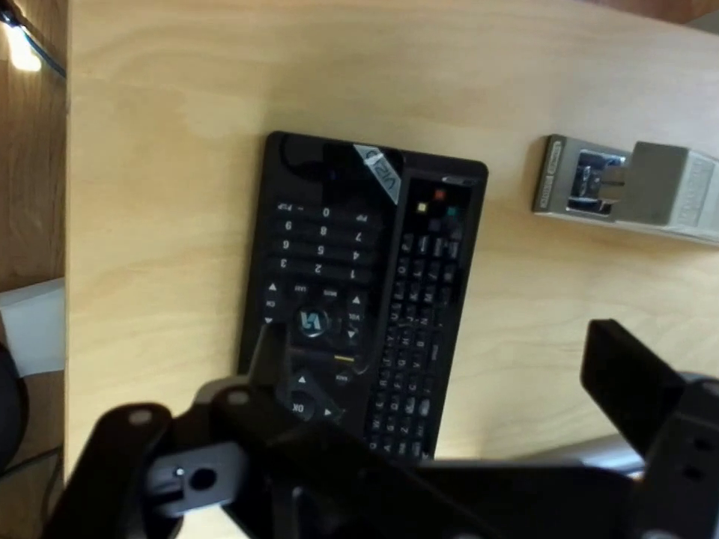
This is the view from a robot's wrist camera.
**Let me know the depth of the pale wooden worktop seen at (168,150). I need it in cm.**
20.6 cm

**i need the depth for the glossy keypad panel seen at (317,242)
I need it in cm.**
21.4 cm

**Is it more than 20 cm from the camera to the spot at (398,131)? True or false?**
true

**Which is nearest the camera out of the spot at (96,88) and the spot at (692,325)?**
the spot at (96,88)

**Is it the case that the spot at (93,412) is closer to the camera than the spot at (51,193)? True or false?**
true

